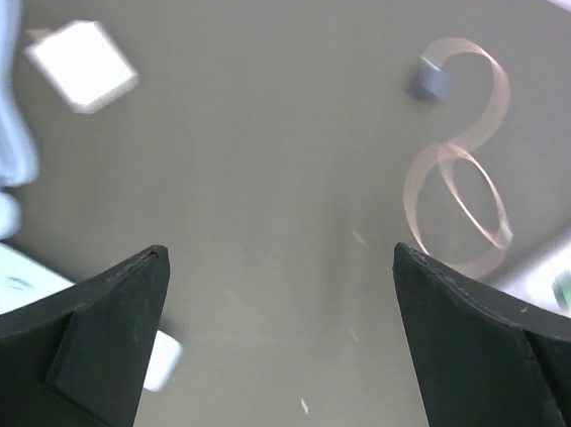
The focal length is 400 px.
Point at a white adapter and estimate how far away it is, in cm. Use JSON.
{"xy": [80, 60], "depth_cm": 32.8}
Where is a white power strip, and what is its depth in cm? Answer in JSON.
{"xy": [3, 280], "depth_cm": 29.8}
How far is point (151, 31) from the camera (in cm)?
38.0
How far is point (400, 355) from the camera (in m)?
0.450
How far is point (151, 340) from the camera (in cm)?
13.0
